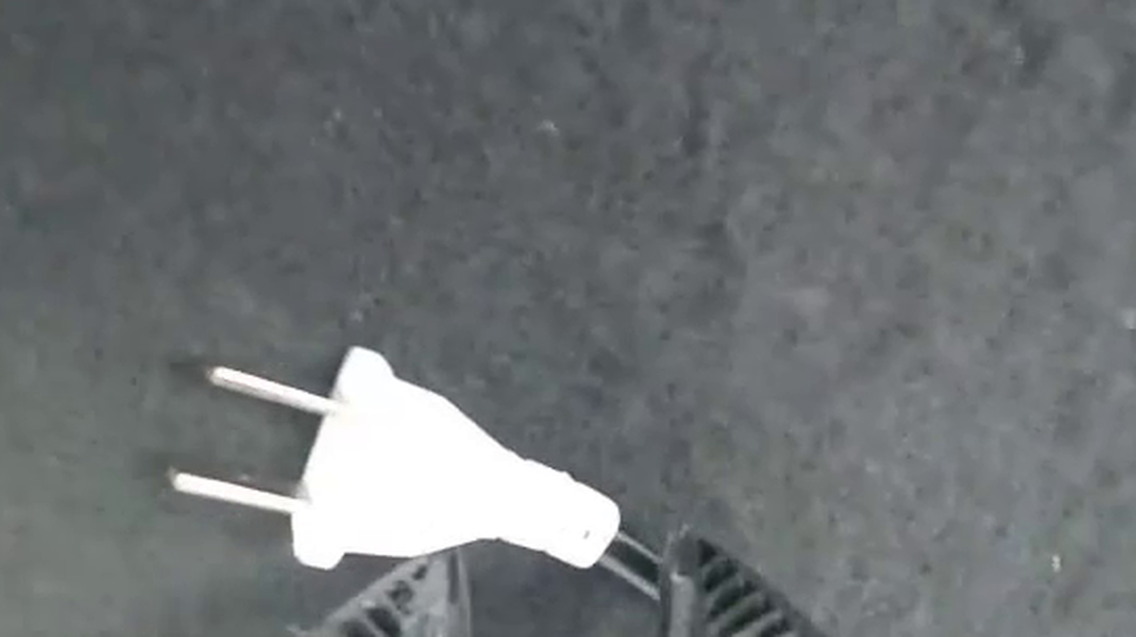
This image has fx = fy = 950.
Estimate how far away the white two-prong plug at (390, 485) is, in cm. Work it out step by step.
Physical span ≈ 2.4 cm
Edges: (351, 553), (443, 398)
Span in the image = √((443 - 351)² + (553 - 398)²) = 180 px
Depth = focal length × physical span / span in the image = 950 × 2.4 / 180 = 12.7 cm
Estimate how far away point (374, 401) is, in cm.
11.4
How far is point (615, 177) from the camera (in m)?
0.11
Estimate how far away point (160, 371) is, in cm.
10.8
